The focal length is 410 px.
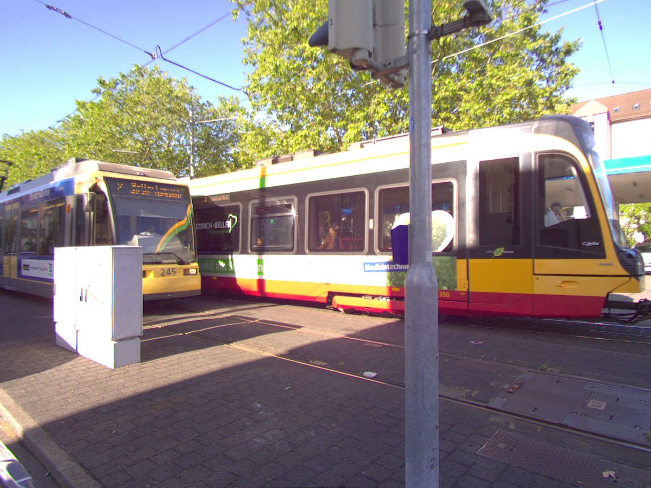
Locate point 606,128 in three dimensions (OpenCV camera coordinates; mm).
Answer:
(3902, -1556, 5768)

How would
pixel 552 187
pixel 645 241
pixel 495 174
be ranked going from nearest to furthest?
pixel 645 241
pixel 495 174
pixel 552 187

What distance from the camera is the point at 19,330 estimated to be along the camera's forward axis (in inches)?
274

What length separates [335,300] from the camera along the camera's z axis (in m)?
8.25

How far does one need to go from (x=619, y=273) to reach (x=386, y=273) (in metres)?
3.41

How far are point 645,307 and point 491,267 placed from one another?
1.93 meters

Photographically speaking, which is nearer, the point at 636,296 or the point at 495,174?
the point at 636,296

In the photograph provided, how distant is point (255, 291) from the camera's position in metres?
9.65

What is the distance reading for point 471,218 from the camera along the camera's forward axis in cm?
663

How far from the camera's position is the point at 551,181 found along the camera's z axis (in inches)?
317

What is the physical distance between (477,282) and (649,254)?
86.6 inches

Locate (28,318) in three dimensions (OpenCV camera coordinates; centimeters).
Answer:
(-620, 150, 827)

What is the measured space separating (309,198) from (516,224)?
4.04 m

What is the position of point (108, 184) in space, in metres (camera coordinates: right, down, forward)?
(-4.70, -1.26, 8.61)

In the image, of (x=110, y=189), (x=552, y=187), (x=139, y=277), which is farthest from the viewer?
(x=110, y=189)

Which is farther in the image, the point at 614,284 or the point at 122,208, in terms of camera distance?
the point at 122,208

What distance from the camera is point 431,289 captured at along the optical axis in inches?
276

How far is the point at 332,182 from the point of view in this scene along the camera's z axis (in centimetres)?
826

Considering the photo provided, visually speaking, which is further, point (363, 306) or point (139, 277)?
point (363, 306)

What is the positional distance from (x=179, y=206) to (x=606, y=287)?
8587mm

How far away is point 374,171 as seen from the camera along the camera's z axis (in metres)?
7.72

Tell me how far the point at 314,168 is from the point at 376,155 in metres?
1.51

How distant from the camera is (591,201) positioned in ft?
19.1
